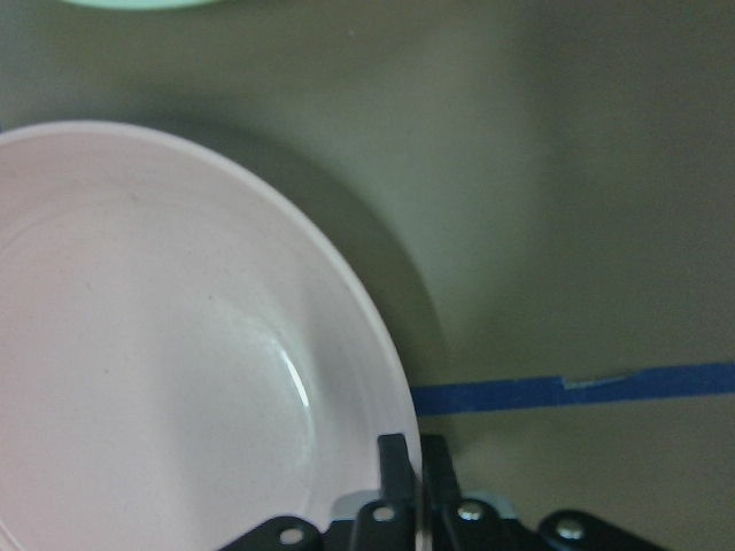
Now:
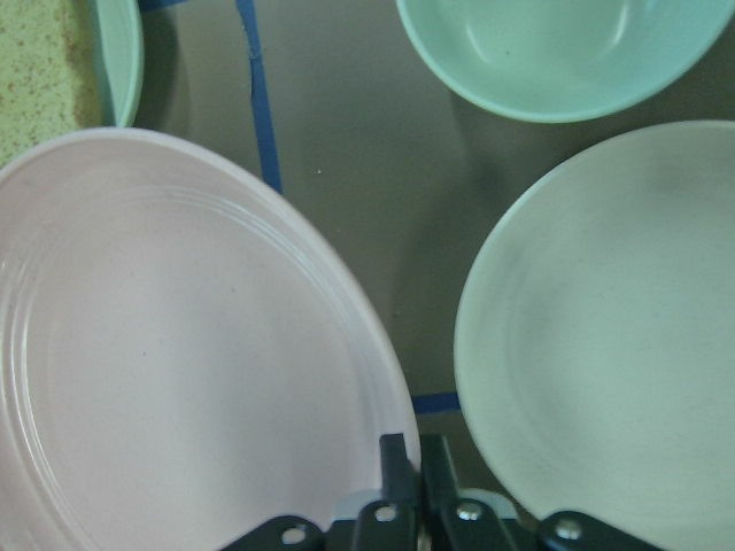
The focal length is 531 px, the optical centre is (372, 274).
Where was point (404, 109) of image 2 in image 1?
out of view
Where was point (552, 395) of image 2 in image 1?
out of view
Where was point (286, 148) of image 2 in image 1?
out of view
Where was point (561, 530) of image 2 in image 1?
on the gripper
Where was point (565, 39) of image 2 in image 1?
out of view
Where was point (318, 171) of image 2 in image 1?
out of view
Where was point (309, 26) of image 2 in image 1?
out of view
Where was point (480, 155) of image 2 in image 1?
out of view
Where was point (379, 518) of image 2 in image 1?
on the gripper
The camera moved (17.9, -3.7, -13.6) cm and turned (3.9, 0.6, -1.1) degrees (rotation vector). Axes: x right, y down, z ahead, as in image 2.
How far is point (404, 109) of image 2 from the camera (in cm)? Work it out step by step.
In image 1: out of view, so can't triangulate
Depth ≈ 27.4 cm
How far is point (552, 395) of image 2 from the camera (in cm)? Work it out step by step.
In image 1: out of view, so can't triangulate
Depth ≈ 26.3 cm
